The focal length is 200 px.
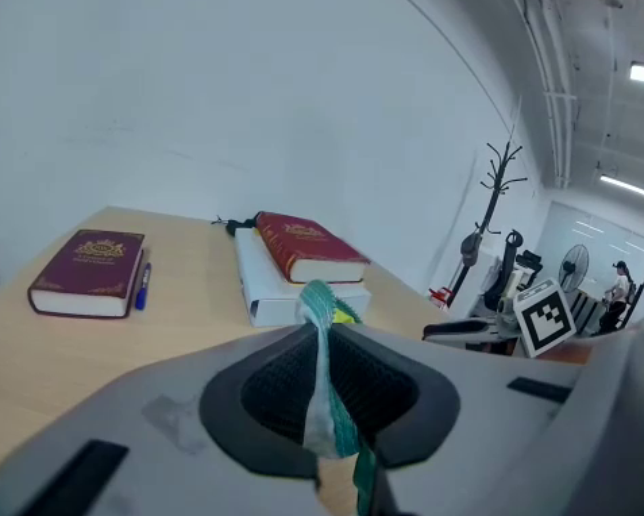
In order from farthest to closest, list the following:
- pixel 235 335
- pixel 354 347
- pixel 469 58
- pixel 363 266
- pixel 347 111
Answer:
pixel 469 58, pixel 347 111, pixel 363 266, pixel 235 335, pixel 354 347

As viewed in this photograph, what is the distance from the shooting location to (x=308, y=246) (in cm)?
38.8

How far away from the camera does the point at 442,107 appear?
0.91m

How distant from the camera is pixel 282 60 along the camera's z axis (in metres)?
0.51

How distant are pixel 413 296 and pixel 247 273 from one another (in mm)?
497

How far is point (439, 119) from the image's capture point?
0.95 m

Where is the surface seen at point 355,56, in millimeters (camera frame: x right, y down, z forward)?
(147, -825, 594)

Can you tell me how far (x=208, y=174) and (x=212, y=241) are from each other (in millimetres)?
254

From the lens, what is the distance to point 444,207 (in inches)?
51.97

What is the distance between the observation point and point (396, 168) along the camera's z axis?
960 millimetres

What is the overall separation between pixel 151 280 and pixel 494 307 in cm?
262.7

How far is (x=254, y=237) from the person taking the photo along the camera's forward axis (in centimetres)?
49.6

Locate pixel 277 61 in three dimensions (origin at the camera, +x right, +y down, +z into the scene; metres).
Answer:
(-0.156, -0.675, 0.504)

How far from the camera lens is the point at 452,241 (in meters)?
1.57

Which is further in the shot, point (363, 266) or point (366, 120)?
point (366, 120)

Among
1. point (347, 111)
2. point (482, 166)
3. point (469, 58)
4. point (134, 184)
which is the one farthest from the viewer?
point (482, 166)

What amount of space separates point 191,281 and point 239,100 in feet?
1.95

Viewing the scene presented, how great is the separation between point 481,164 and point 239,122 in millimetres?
1827

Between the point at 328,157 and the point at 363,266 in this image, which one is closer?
the point at 363,266

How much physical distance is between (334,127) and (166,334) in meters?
0.84

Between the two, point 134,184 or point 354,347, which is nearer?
point 354,347

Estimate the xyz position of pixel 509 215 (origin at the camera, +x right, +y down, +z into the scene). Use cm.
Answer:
(251.2, -47.5, 213.1)

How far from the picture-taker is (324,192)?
2.773ft
